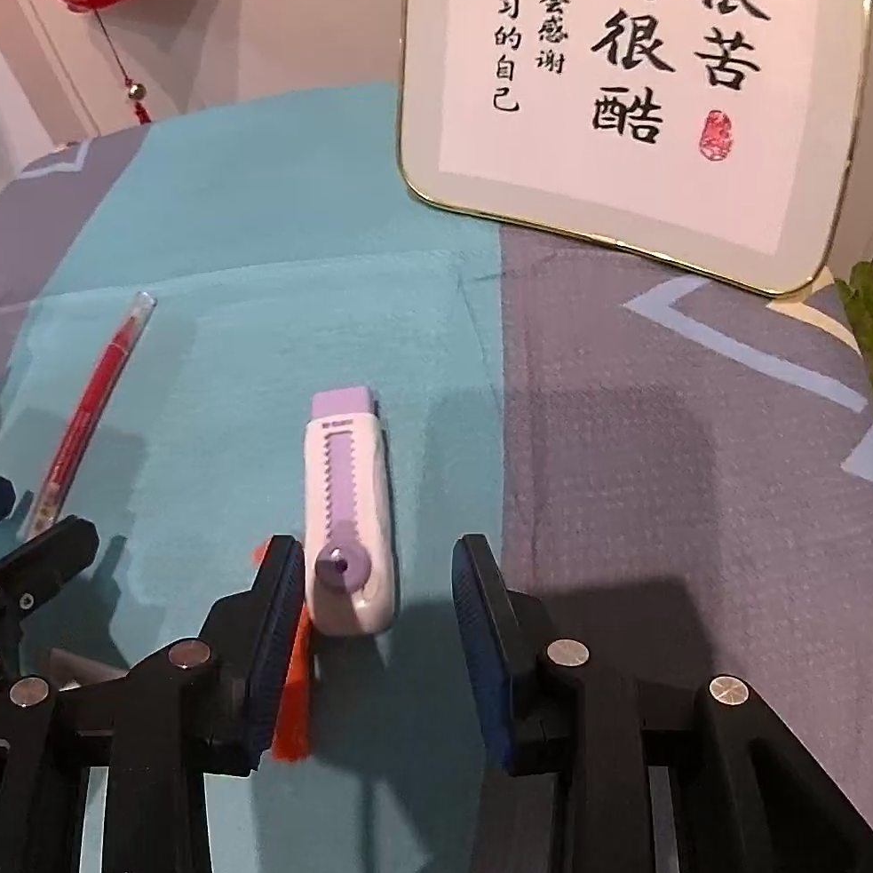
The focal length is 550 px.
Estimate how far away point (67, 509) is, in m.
0.189
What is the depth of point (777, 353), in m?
0.169
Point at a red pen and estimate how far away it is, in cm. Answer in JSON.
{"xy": [107, 373], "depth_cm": 21.5}
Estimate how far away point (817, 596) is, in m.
0.123
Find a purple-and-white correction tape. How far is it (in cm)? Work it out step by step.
Location: (348, 493)
Endpoints: (305, 514), (389, 508)
Size in the image = √((389 - 305)² + (514 - 508)²) = 84 px
True size ≈ 2.4 cm
Distance = focal length × true size / size in the image = 550 × 2.4 / 84 = 15.7 cm
